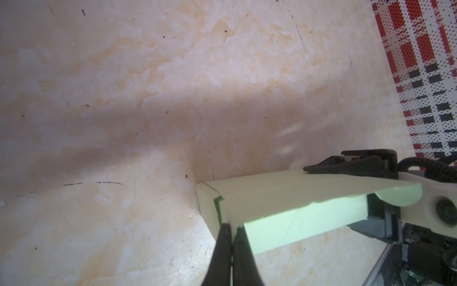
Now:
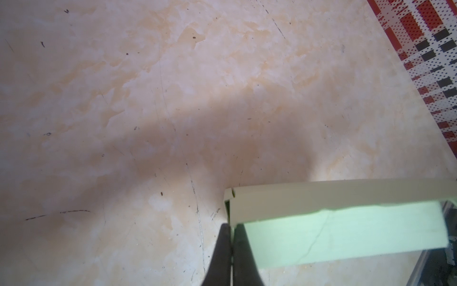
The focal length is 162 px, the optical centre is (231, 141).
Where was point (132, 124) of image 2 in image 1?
[164, 107]
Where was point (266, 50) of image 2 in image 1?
[287, 55]
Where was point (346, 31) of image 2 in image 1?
[355, 48]
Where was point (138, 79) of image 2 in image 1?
[172, 64]
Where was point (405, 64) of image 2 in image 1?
[397, 88]
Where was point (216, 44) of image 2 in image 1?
[245, 41]
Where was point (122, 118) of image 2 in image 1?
[155, 101]
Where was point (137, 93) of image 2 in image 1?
[171, 78]
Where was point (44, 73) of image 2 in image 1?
[84, 43]
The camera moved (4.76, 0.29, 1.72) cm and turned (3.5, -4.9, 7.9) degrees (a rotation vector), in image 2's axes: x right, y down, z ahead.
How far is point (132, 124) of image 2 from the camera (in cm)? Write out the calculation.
Same point in image 1: (164, 107)
Lens distortion: small
Corrected for the turn = (164, 107) rotated by (-3.5, 4.9, -7.9) degrees = (177, 126)
Parallax in x = 177 - 132 = 45 px
Pixels from centre = 177 - 231 = -54 px
Depth = (focal length * move right - pixels from centre * move ahead) / parallax = (162 * 4.76 - (-54) * 1.72) / 45 = (771.12 - (-92.88)) / 45 = 864 / 45 = 19.2 cm
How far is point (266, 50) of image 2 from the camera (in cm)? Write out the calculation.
Same point in image 1: (287, 55)
Lens distortion: small, but non-square pixels can throw off triangulation
Depth by eye ~ 27.8 cm
